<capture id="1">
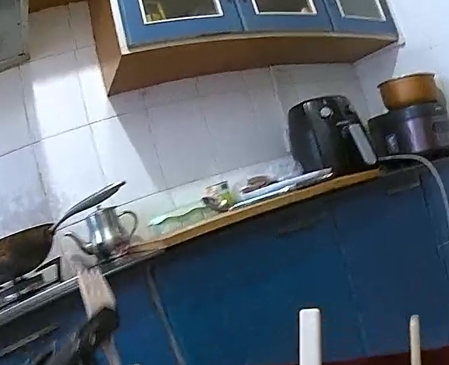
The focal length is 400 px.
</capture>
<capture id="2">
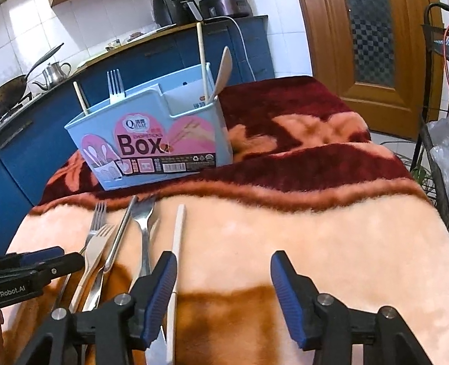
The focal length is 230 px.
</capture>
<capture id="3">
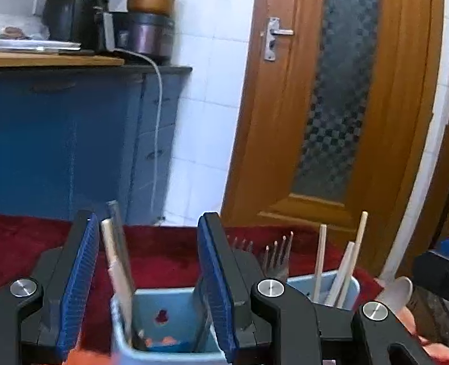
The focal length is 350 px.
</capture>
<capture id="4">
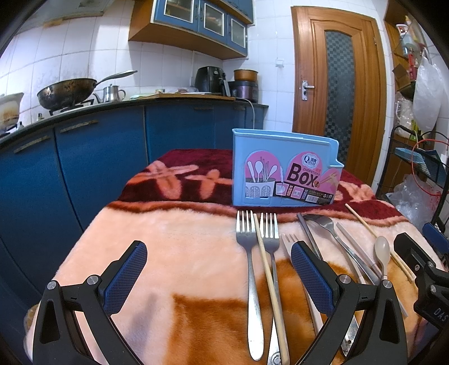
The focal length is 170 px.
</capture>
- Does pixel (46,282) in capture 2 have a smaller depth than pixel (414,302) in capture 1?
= yes
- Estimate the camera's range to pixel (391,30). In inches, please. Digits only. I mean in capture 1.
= 58.9
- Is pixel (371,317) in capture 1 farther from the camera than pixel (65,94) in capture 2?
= yes
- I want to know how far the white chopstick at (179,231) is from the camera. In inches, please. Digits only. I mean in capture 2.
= 7.3
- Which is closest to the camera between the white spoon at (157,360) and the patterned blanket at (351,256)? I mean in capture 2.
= white spoon
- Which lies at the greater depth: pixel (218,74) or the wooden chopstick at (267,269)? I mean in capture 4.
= pixel (218,74)
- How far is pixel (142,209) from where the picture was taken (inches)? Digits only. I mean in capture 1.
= 51.4
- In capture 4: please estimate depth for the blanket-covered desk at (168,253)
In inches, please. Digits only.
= 6.7
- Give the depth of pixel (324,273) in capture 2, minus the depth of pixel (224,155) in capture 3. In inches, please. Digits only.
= -59.9
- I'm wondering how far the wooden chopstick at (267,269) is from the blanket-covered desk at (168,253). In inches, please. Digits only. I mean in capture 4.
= 4.0
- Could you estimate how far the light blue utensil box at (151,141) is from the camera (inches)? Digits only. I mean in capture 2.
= 9.2
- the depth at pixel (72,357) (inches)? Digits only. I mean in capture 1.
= 7.1
